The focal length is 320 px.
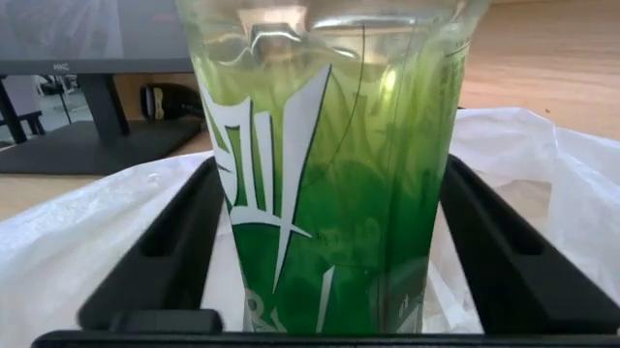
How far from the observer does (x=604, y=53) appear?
0.34 metres

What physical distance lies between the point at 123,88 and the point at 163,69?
0.596 ft

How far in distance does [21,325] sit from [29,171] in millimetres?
258

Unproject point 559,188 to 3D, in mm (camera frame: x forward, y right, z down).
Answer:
(177, 141, 7)

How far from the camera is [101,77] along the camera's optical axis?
1.360ft

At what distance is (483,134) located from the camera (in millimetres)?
211

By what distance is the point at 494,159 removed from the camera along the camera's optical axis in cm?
20.0

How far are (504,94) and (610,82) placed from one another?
0.10 metres

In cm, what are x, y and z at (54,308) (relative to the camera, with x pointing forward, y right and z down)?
(20.1, -16.3, 8.6)

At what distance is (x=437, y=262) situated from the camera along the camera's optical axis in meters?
0.19

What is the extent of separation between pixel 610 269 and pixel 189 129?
48.7cm

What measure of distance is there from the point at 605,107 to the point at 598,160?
0.844 ft

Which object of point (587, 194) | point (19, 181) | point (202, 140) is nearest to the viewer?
point (587, 194)

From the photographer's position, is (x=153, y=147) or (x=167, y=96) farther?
(x=167, y=96)

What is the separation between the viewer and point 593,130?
369 mm

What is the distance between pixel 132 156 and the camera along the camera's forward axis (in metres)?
0.40

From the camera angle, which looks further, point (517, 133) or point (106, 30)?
point (106, 30)

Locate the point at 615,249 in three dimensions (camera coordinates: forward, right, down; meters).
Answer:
(0.150, 0.147, 0.036)

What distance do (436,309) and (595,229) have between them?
0.291 ft

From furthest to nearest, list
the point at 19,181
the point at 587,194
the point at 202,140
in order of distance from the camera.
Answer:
the point at 202,140 > the point at 19,181 > the point at 587,194

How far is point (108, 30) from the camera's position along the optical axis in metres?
0.38

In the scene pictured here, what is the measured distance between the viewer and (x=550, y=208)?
0.17 meters

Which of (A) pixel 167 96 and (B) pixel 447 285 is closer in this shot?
(B) pixel 447 285
